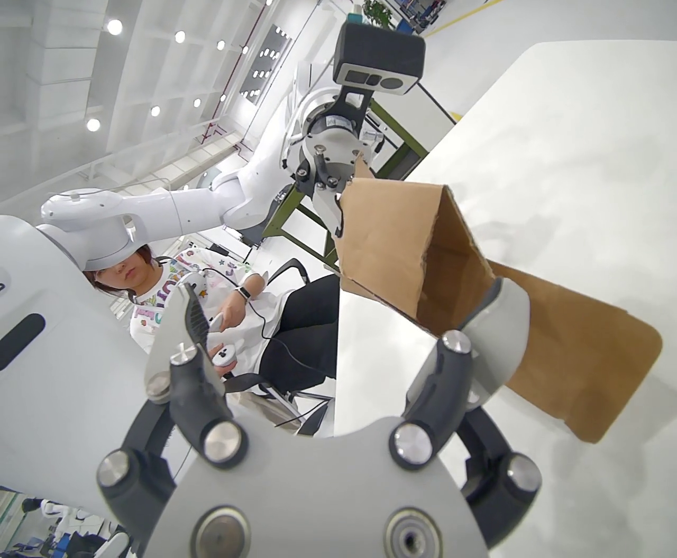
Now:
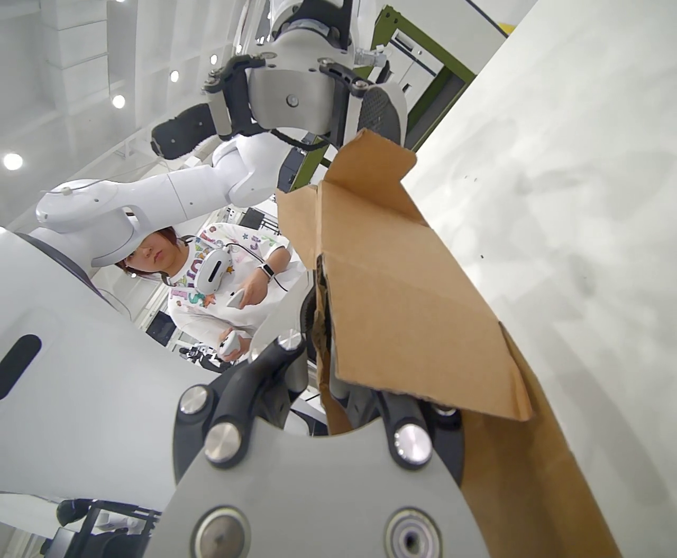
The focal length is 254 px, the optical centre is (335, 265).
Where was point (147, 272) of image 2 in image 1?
[115, 288]
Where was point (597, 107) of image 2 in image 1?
[502, 178]
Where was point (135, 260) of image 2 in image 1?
[105, 275]
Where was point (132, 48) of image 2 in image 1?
[117, 78]
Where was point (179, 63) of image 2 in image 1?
[161, 100]
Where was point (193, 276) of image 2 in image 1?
[164, 296]
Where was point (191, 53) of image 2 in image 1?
[175, 94]
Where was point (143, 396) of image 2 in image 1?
[123, 392]
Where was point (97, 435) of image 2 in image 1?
[76, 424]
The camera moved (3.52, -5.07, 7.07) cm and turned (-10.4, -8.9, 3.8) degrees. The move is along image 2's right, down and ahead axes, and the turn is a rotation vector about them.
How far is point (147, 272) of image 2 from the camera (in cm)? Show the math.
In image 1: (115, 288)
Lens distortion: too large to triangulate
Depth ≈ 73.4 cm
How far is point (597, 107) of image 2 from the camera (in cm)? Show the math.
In image 1: (502, 178)
Lens distortion: too large to triangulate
Depth ≈ 19.6 cm
